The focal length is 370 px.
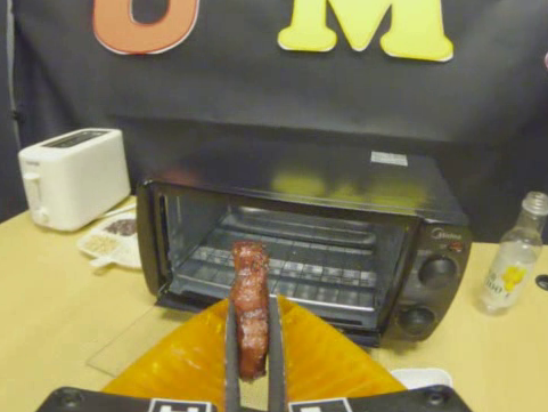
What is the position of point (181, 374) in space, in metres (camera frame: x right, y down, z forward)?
(-0.025, 0.056, 0.092)

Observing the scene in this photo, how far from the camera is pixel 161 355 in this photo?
10.1cm

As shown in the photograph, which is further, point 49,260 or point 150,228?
point 49,260

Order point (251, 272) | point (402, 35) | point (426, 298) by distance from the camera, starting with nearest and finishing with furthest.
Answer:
1. point (251, 272)
2. point (426, 298)
3. point (402, 35)

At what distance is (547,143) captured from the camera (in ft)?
2.003

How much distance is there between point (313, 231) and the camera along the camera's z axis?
0.582m

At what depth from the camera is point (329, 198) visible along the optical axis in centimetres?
35.5

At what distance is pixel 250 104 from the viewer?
0.703m

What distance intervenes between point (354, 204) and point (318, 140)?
15.57 inches

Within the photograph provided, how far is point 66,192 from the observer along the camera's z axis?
0.554m

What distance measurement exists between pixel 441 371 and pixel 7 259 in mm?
642

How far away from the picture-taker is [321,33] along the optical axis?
24.67 inches

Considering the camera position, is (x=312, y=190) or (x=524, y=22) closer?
(x=312, y=190)

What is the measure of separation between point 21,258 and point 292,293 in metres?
0.446

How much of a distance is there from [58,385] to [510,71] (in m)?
0.908

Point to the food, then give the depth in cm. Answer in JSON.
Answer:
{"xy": [251, 307], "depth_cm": 12.6}

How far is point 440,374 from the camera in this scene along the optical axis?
30.8 centimetres

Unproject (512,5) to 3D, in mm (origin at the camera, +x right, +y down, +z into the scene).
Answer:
(499, -427, 514)
